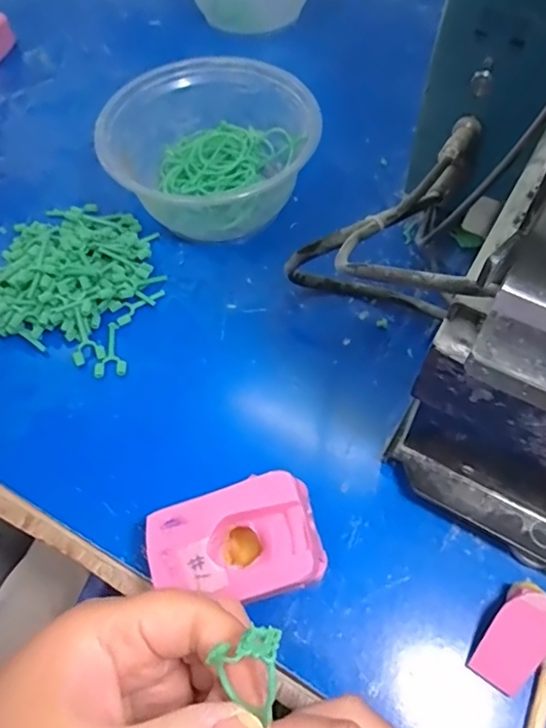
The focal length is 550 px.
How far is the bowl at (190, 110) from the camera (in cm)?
36.1
